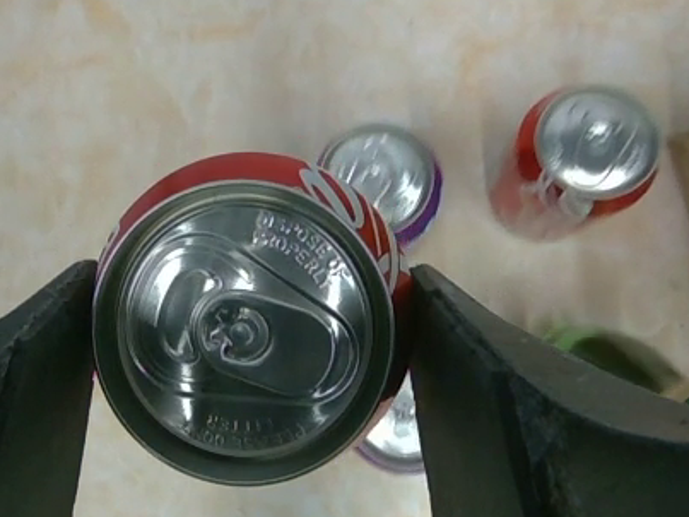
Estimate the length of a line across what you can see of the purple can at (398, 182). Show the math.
True size ≈ 5.8 cm
Edges: (348, 132), (433, 216)
Size in pixels = √((433 − 348)² + (216 − 132)²) = 120 px
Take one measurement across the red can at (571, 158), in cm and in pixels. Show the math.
True size ≈ 6.1 cm
Edges: (544, 99), (598, 217)
Size in pixels = √((598 − 544)² + (217 − 99)²) = 130 px
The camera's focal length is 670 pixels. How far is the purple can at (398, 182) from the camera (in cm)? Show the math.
Depth = focal length × true size / size in pixels = 670 × 5.8 / 120 = 32.4 cm
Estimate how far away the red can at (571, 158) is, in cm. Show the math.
Depth = focal length × true size / size in pixels = 670 × 6.1 / 130 = 31.4 cm
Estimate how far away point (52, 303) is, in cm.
11.7
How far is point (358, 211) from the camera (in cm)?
12.5
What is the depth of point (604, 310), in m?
0.40
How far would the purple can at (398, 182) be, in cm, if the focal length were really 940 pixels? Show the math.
Depth = focal length × true size / size in pixels = 940 × 5.8 / 120 = 45.4 cm
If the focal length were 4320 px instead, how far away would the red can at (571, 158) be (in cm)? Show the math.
Depth = focal length × true size / size in pixels = 4320 × 6.1 / 130 = 202.7 cm
